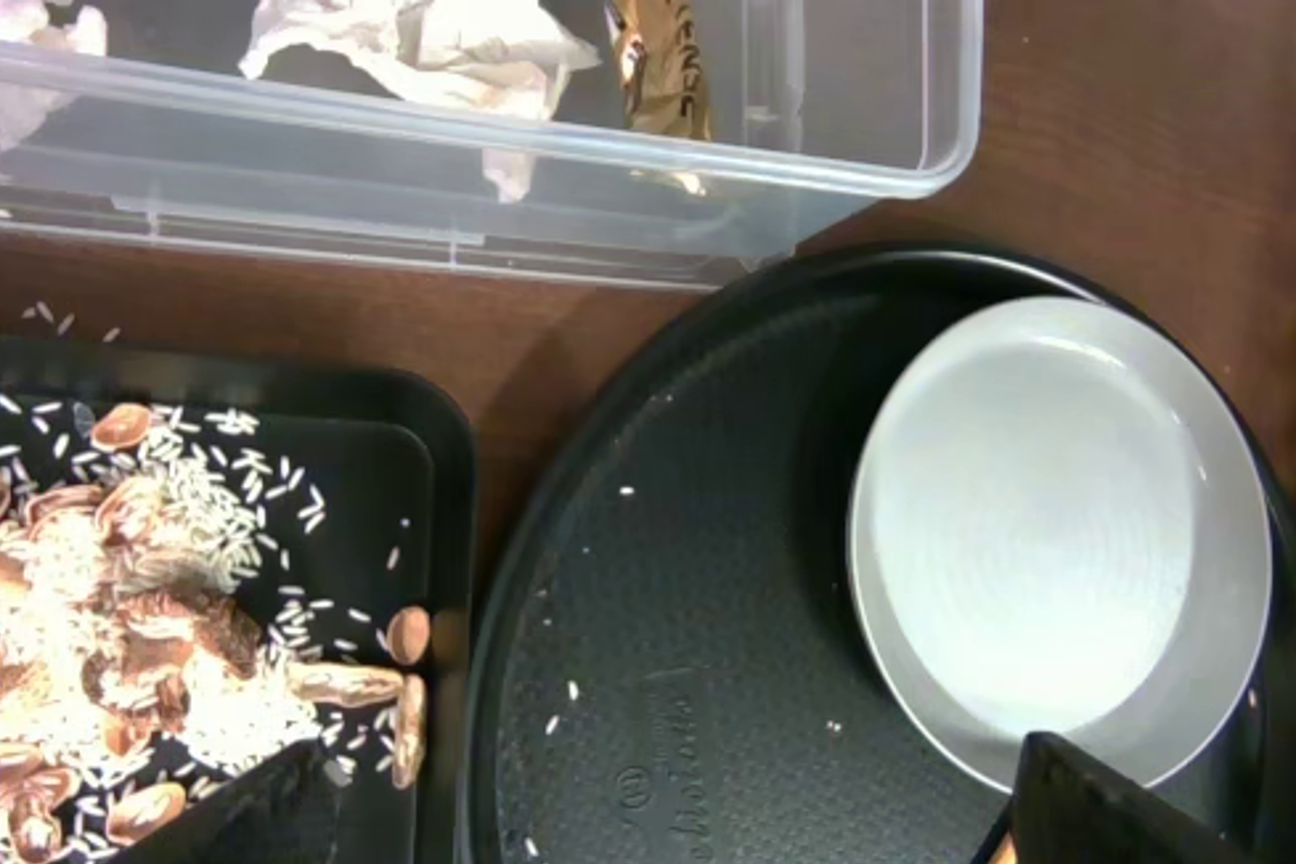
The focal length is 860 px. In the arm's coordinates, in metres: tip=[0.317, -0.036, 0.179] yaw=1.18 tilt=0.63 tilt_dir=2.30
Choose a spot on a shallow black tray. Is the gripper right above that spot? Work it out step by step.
Shallow black tray: at (738, 804)
Where the gripper would land: (499, 641)
Error right in the image ≈ 0.086 m
Error up in the image ≈ -0.059 m
Image right, in the arm's axes = (cos(yaw), sin(yaw)) = (cos(1.18), sin(1.18)) = (0.381, 0.925)
Image up, in the arm's axes = (-sin(yaw), cos(yaw)) = (-0.925, 0.381)
Move = error right × image right + error up × image up = 0.086 × (0.381, 0.925) + (-0.059) × (-0.925, 0.381) = (0.087, 0.057) m
Target = tip + move = (0.317, -0.036) + (0.087, 0.057) = (0.404, 0.021) m
Length of the move = √(0.087² + 0.057²) = 0.104 m
Lined up (within 0.02 m)? 0.104 ≥ 0.02, so no
